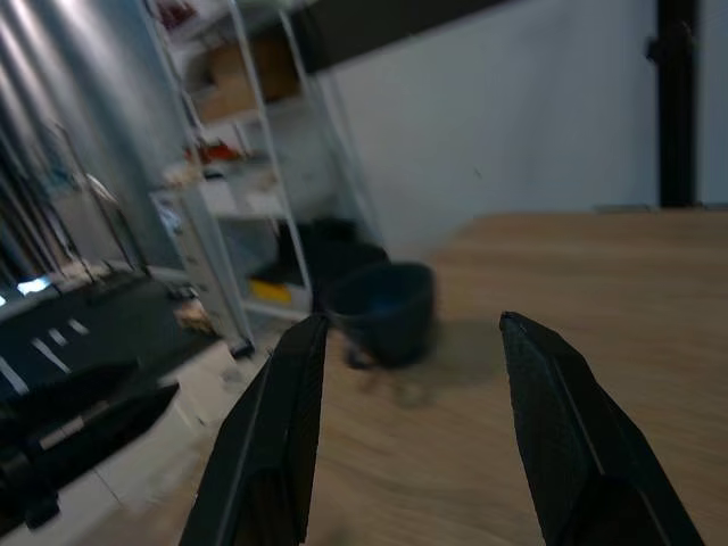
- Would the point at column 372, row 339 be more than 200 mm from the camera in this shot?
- Yes
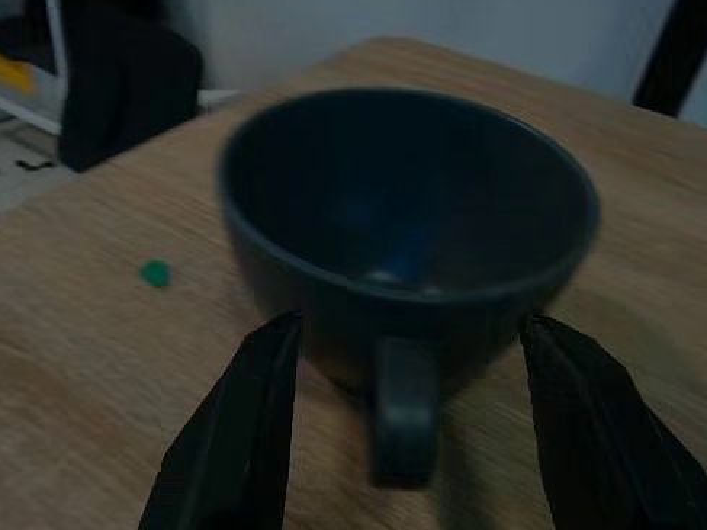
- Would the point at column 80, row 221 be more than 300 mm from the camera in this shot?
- No
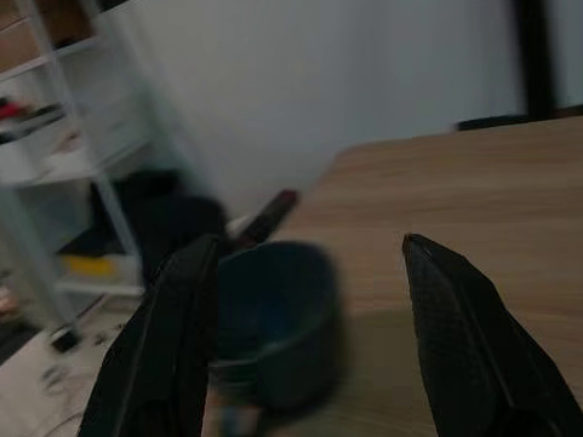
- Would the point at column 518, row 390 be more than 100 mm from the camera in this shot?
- No
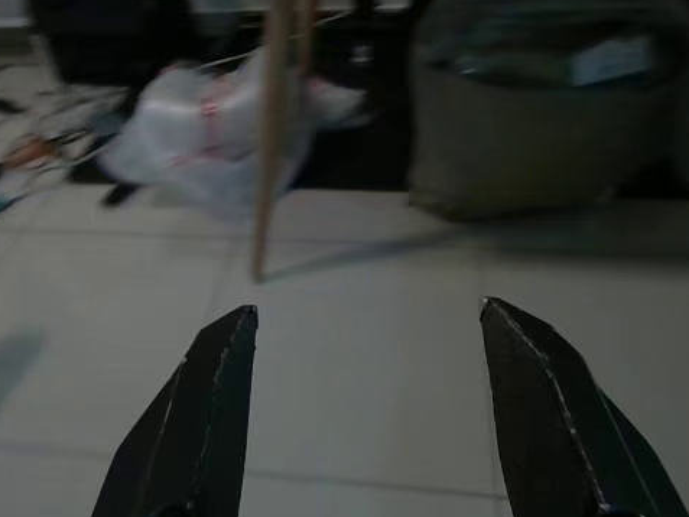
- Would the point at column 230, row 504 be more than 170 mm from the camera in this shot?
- No
